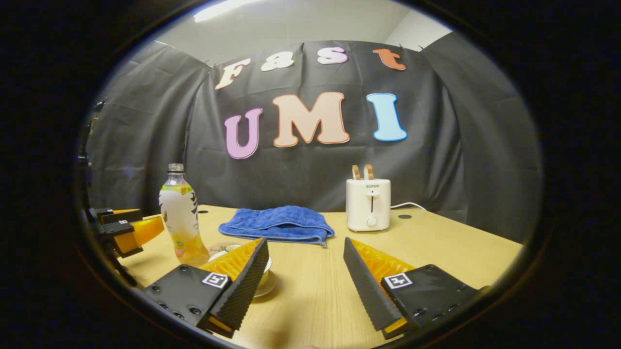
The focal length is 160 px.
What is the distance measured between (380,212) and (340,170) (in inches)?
14.23

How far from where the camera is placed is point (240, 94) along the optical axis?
0.822 m

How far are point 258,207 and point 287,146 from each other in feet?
1.324

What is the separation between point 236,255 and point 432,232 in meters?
0.481

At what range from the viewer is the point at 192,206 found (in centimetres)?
16.8

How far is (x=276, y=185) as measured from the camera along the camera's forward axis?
2.563ft

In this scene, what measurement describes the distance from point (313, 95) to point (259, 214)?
711 mm

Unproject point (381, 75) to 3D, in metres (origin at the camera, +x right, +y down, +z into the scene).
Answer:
(0.394, -0.656, 0.626)

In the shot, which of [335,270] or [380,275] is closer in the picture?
[380,275]

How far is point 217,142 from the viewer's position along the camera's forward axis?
835 millimetres

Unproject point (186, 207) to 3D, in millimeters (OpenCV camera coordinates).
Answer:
(-168, 44, 155)

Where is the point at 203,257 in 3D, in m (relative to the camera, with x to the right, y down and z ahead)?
(-0.168, 0.139, 0.168)

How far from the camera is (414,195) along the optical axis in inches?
23.77

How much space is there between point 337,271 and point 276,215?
0.269m

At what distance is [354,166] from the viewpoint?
0.511 metres

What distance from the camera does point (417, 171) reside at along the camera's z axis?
59.0 centimetres

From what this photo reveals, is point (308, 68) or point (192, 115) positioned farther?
point (192, 115)

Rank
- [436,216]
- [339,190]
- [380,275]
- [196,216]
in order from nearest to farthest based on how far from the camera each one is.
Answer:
1. [380,275]
2. [196,216]
3. [436,216]
4. [339,190]

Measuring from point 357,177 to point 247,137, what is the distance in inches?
25.59

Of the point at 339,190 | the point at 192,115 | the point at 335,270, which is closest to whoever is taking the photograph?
the point at 335,270

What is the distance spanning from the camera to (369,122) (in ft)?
2.179

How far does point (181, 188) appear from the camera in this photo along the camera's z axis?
156 millimetres

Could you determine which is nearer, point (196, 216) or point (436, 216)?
point (196, 216)
